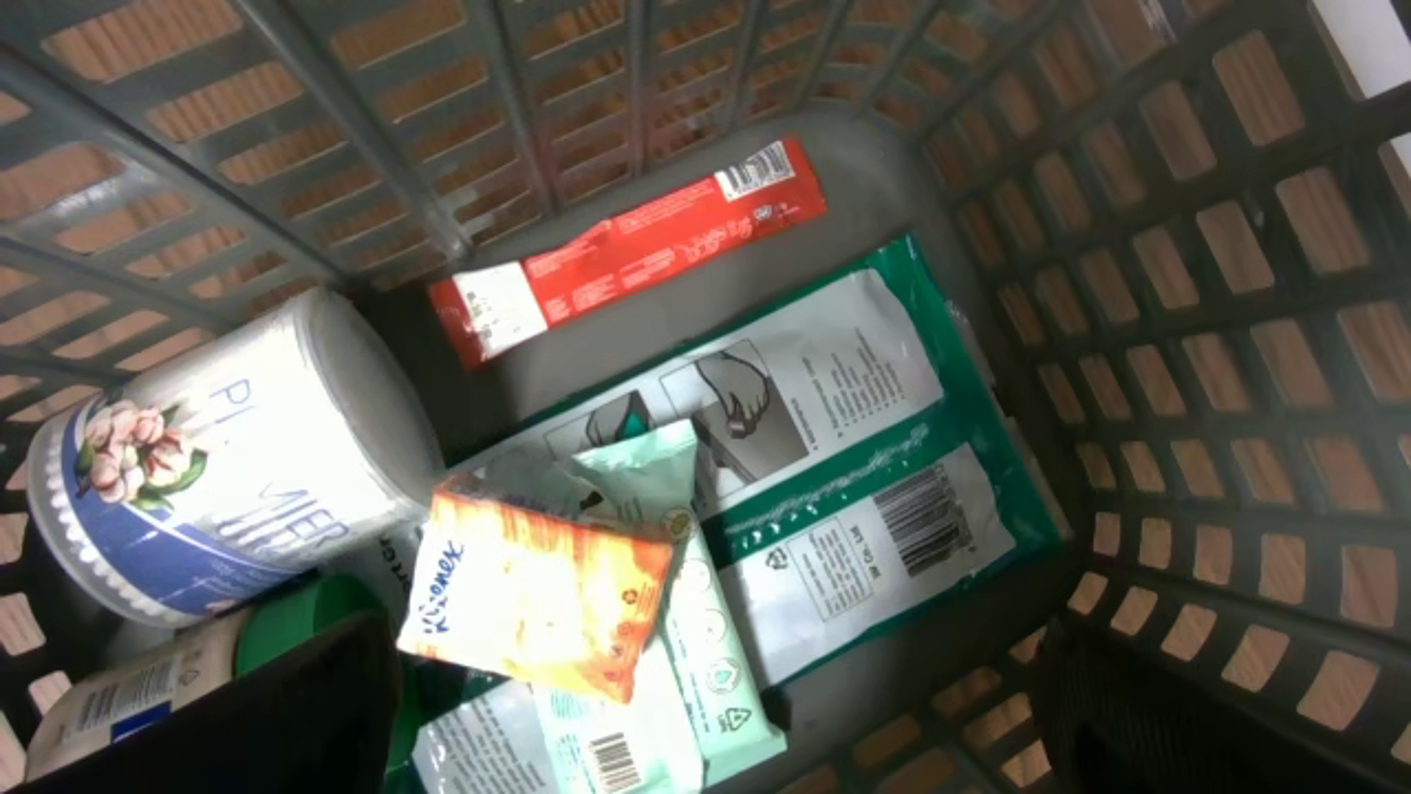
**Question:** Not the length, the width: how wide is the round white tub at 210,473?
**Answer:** Roughly 70 millimetres.

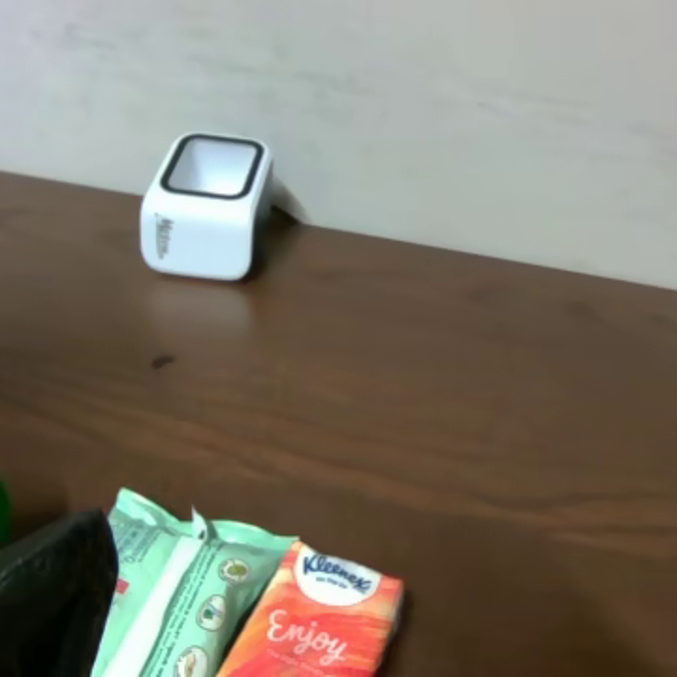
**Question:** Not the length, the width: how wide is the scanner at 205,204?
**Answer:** Roughly 94 millimetres.

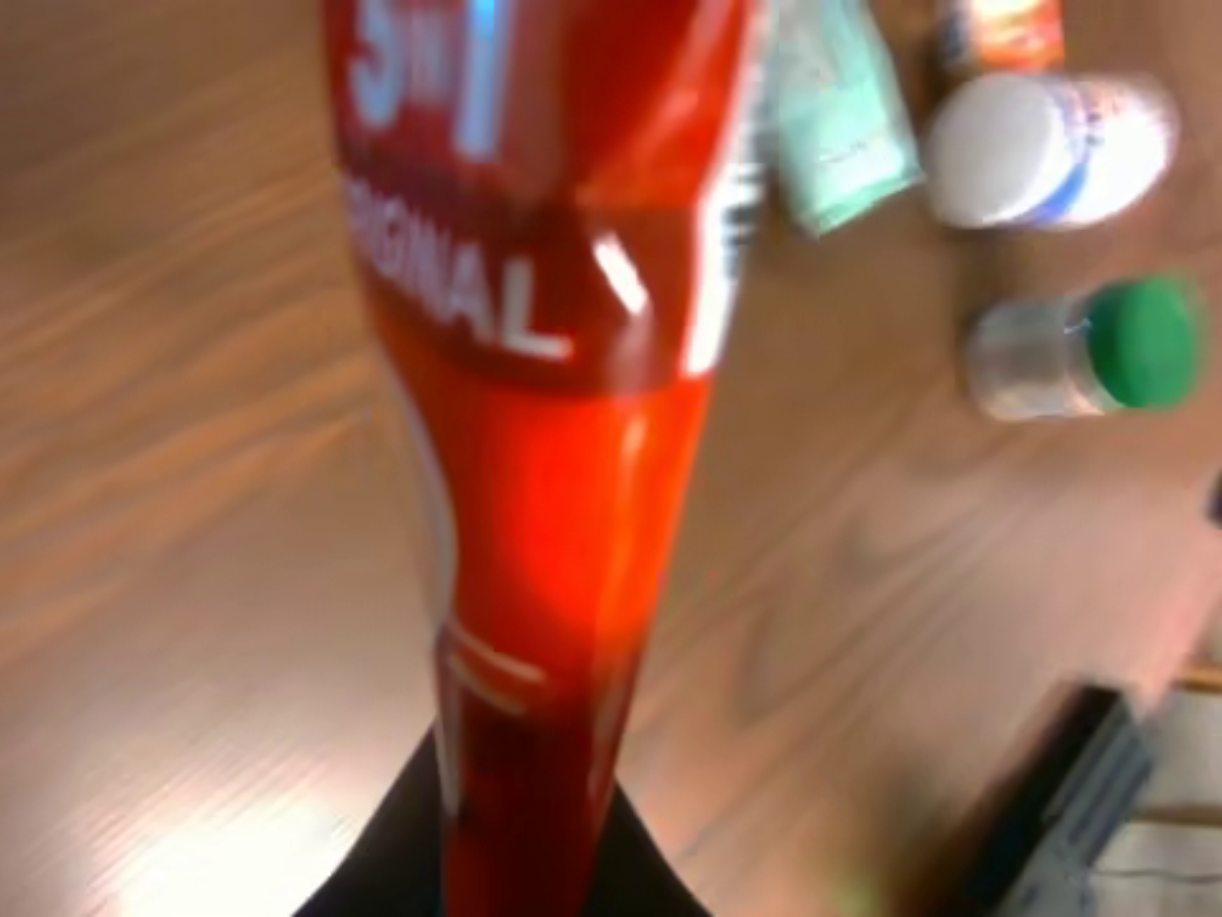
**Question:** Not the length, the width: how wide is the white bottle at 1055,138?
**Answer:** Roughly 74 millimetres.

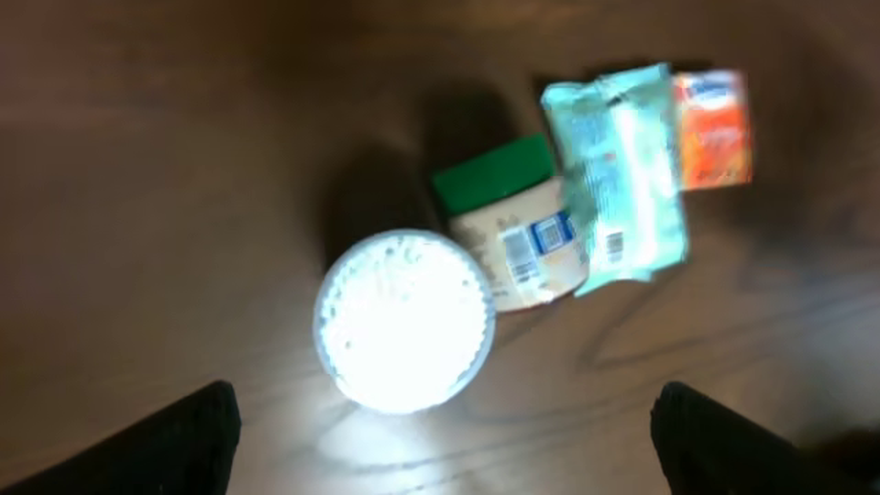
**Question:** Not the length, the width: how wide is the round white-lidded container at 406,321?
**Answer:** Roughly 76 millimetres.

